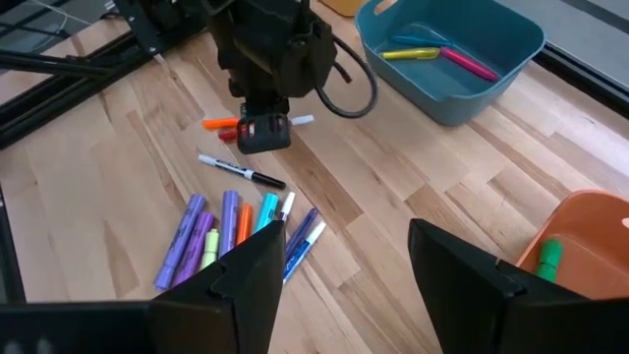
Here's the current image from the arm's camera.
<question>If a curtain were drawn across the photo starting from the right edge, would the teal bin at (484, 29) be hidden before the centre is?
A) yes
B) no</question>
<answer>A</answer>
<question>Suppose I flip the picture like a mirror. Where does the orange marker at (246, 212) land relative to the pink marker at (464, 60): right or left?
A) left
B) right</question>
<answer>B</answer>
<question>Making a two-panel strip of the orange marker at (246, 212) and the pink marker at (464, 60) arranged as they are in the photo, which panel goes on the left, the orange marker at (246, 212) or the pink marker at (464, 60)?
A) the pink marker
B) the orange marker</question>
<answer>B</answer>
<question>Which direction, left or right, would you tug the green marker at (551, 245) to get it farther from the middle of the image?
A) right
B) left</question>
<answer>A</answer>
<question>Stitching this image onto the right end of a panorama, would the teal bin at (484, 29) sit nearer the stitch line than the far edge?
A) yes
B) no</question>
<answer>B</answer>
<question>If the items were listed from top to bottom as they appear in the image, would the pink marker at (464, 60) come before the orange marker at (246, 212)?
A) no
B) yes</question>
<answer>B</answer>
